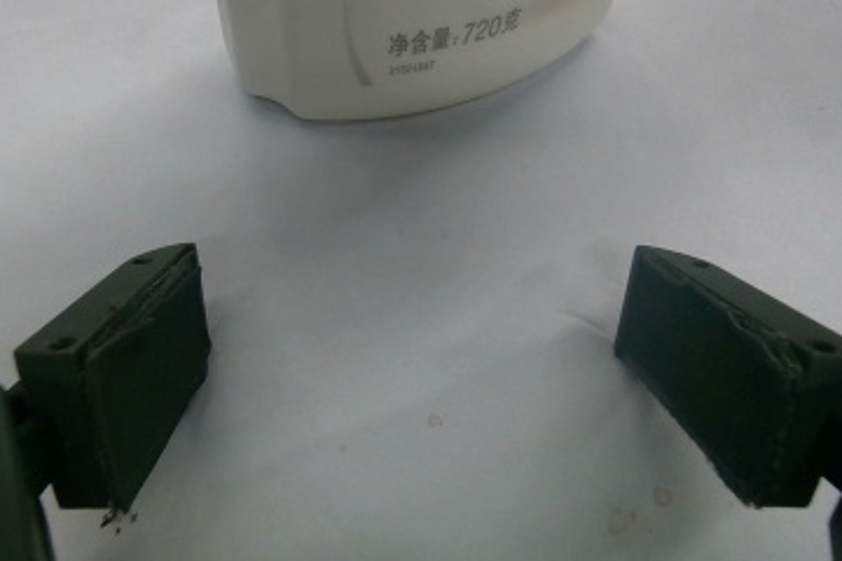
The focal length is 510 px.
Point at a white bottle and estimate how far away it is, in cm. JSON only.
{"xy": [349, 59], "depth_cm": 10.4}
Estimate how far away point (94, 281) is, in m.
0.108
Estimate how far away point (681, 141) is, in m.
0.125
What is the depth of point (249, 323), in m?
0.104
